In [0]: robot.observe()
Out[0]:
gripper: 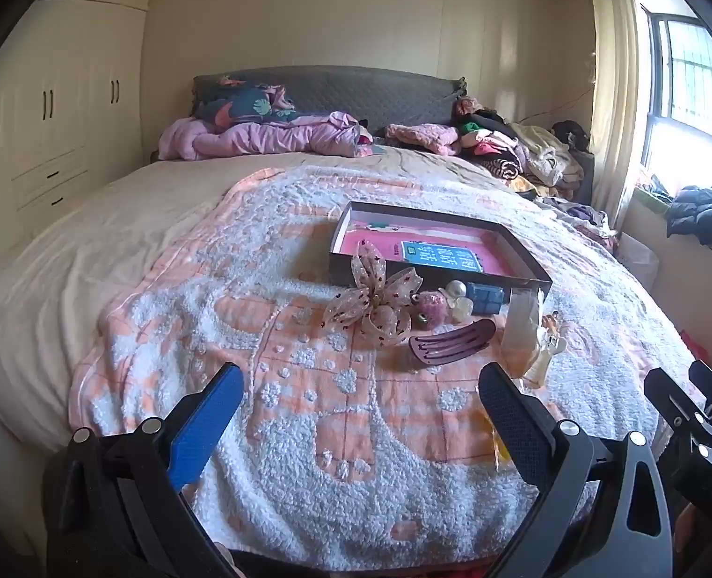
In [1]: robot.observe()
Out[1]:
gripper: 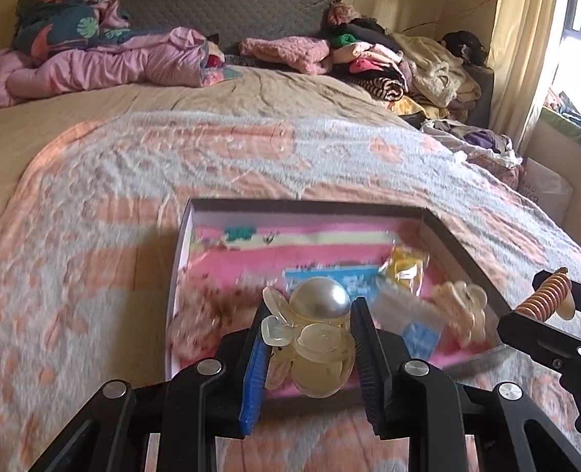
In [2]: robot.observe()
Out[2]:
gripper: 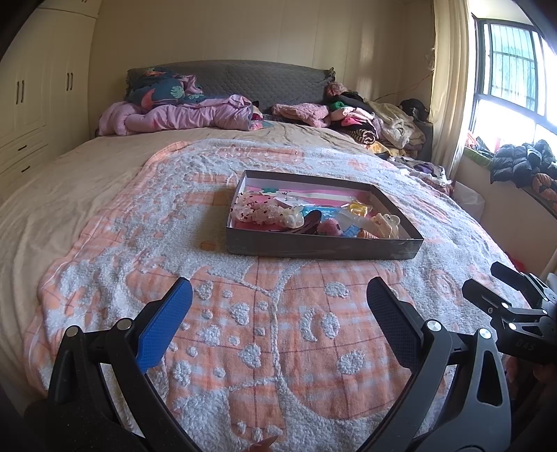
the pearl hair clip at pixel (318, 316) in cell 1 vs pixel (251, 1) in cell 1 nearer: The pearl hair clip at pixel (318, 316) in cell 1
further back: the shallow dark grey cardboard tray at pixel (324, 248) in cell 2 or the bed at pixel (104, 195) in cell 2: The bed
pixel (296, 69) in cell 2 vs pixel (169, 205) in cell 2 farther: Pixel (296, 69) in cell 2
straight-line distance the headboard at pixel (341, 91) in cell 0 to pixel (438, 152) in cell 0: 88 centimetres
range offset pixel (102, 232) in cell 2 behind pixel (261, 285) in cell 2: 4 centimetres
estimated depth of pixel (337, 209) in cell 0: 58 centimetres
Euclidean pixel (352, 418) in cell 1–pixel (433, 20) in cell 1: 272 centimetres
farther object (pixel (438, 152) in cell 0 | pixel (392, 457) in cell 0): Pixel (438, 152) in cell 0
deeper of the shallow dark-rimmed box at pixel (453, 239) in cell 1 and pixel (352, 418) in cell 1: The shallow dark-rimmed box at pixel (453, 239) in cell 1
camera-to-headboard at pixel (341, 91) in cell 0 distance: 175 centimetres
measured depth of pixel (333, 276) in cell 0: 34 centimetres
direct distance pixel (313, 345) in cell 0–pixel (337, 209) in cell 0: 38 centimetres
